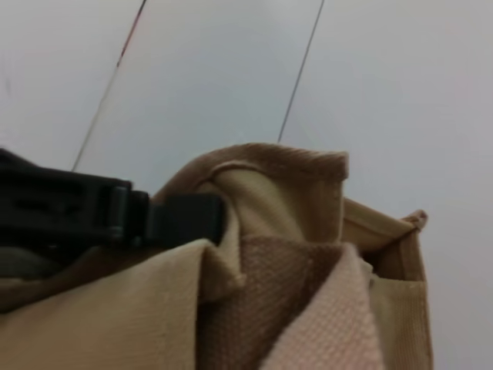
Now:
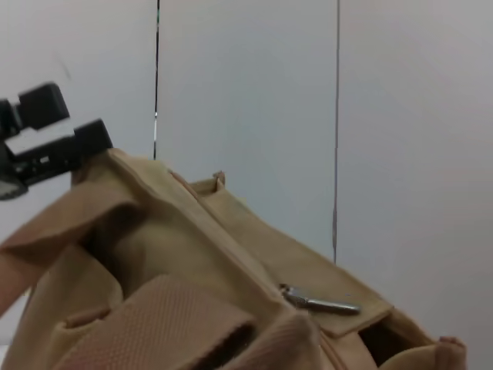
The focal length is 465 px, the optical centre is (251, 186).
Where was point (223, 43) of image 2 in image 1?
[176, 114]
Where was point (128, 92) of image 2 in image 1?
[66, 122]
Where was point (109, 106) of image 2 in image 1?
[42, 129]
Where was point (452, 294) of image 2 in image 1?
out of view
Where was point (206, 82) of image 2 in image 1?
[148, 141]
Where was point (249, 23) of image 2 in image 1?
[207, 107]
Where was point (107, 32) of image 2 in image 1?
[68, 62]
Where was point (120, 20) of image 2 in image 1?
[85, 56]
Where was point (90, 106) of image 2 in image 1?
[22, 122]
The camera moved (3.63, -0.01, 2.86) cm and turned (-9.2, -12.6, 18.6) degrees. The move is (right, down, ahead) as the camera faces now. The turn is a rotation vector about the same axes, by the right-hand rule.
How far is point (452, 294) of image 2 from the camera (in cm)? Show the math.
Match in image 1: out of view, so can't triangulate
Depth ≈ 46.2 cm
